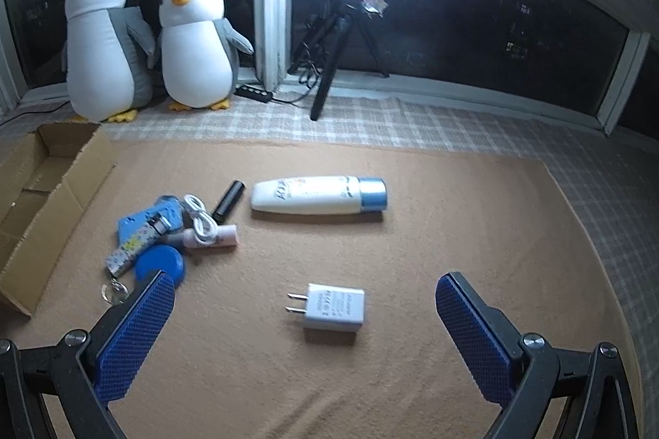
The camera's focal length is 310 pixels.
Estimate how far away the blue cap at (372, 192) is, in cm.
33.7
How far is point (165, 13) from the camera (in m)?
0.388
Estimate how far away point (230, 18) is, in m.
0.492
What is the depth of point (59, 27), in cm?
46.2
